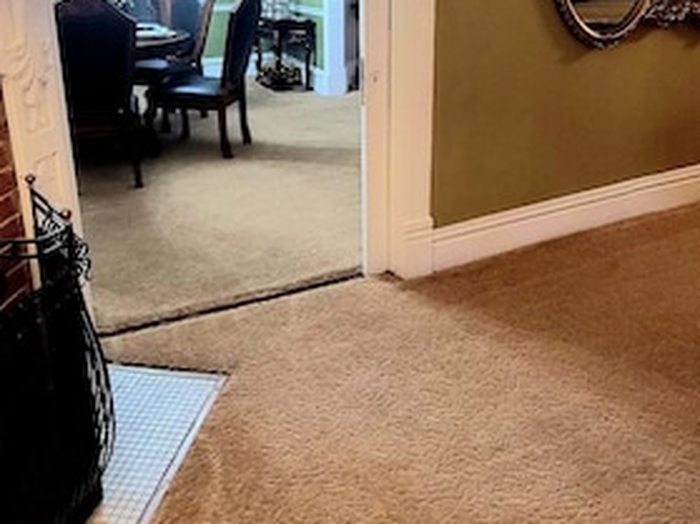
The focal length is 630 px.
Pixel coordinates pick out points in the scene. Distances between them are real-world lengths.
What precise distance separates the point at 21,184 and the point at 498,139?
1.79m

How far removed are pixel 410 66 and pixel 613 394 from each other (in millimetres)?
1277

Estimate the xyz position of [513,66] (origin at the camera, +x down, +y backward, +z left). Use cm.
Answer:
(-82, -249, -68)

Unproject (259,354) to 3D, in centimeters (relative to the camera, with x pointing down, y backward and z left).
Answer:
(27, -220, 30)

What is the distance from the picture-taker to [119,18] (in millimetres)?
3046

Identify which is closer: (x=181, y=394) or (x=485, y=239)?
(x=181, y=394)

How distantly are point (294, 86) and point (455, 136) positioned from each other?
3795 millimetres

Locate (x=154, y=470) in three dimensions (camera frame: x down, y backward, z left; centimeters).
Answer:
(50, -178, 50)

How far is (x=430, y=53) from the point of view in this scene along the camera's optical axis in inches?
90.0

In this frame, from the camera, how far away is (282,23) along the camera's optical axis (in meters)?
5.78

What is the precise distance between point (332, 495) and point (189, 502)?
13.6 inches

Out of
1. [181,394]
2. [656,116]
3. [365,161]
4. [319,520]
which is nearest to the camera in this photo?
[319,520]

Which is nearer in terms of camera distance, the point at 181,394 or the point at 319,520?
the point at 319,520

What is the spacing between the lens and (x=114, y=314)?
2.41 meters

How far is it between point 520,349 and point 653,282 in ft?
2.50

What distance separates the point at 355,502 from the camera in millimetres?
1683

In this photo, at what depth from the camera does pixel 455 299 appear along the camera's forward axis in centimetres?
248

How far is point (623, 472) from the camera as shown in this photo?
1.74 m

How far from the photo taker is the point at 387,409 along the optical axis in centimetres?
196

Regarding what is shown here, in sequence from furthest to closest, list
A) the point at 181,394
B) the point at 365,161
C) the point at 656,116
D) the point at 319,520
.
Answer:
the point at 656,116 > the point at 365,161 > the point at 181,394 > the point at 319,520

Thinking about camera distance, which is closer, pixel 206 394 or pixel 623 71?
pixel 206 394

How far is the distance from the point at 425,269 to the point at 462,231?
0.76 feet

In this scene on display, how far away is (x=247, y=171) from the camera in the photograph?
3.82 metres
